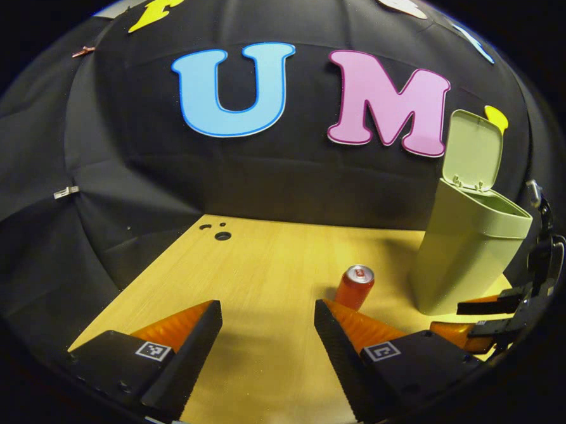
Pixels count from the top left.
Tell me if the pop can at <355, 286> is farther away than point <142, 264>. No.
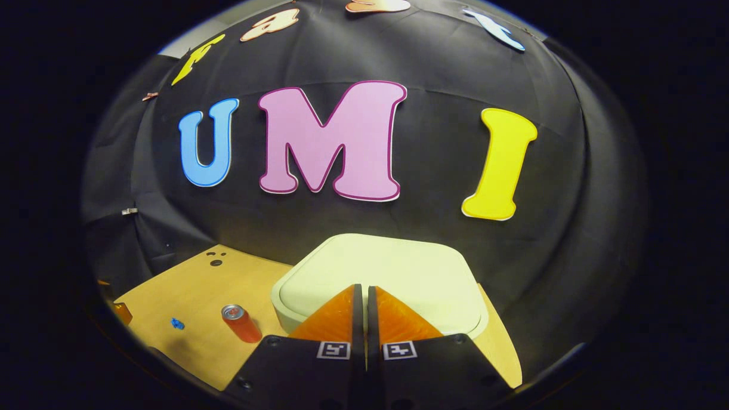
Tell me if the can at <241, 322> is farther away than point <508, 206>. No.
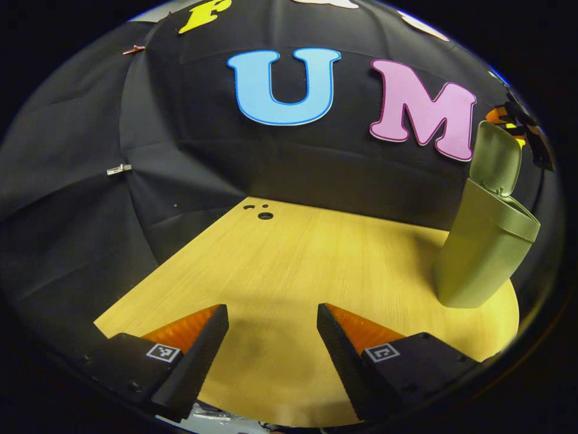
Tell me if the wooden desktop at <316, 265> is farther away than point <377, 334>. Yes.
